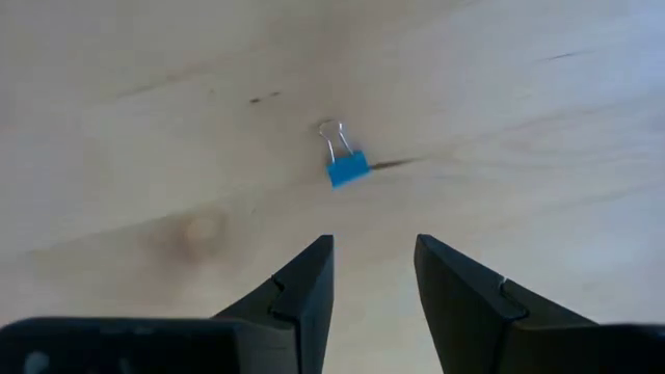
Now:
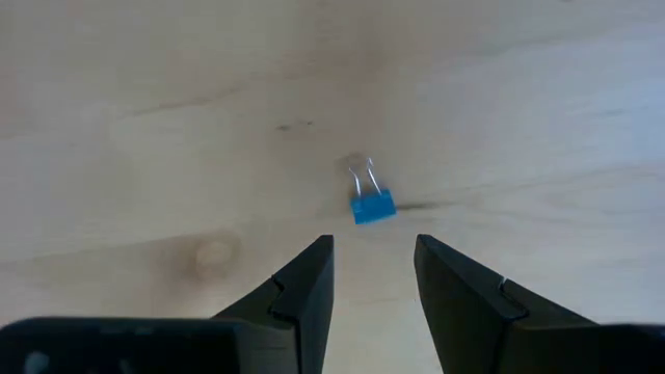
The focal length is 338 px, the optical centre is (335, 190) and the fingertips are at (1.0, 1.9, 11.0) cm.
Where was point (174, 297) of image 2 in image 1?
[169, 278]
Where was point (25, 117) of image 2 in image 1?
[6, 114]
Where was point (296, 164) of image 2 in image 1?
[270, 134]
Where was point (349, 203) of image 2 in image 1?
[324, 167]
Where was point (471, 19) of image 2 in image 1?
out of view
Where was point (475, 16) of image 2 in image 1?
out of view
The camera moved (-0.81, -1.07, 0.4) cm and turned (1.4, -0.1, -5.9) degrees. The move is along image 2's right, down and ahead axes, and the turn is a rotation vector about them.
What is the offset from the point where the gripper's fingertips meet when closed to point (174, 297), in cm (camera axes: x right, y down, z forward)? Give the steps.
In image 1: (169, 278)
Lens distortion: small
Without the rotation = (169, 278) rotated by (-1.4, 0.1, 5.9) degrees = (160, 269)
Shift in y = 269 - 297 = -28 px
Pixels from centre = 269 - 190 = 79 px
Depth = (focal length * move down - pixels from centre * move ahead) / shift = (338 * (-1.07) - 79 * 0.4) / (-28) = (-361.66 - 31.6) / (-28) = -393.26 / (-28) = 14.0 cm
Right of the camera = (x - centre x) * depth / focal length = (174 - 335) * 14.0 / 338 = -6.7 cm
Down from the camera = (y - centre y) * depth / focal length = (297 - 190) * 14.0 / 338 = 4.4 cm
Offset = (right, down, depth) - fingertips = (-6.7, 4.4, 14.0) - (1.0, 1.9, 11.0) = (-7.7, 2.5, 3.0) cm
Would closing now pinch that exact spot? no
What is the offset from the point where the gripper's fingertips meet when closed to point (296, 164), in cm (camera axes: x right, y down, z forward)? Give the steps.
In image 1: (270, 134)
Lens distortion: small
Without the rotation = (270, 134) rotated by (-1.4, 0.1, 5.9) degrees = (277, 136)
Shift in y = 136 - 164 = -28 px
Pixels from centre = 136 - 190 = -54 px
Depth = (focal length * move down - pixels from centre * move ahead) / shift = (338 * (-1.07) - (-54) * 0.4) / (-28) = (-361.66 - (-21.6)) / (-28) = -340.06 / (-28) = 12.1 cm
Right of the camera = (x - centre x) * depth / focal length = (296 - 335) * 12.1 / 338 = -1.4 cm
Down from the camera = (y - centre y) * depth / focal length = (164 - 190) * 12.1 / 338 = -0.9 cm
Offset = (right, down, depth) - fingertips = (-1.4, -0.9, 12.1) - (1.0, 1.9, 11.0) = (-2.4, -2.8, 1.1) cm
Would closing now pinch that exact spot? no
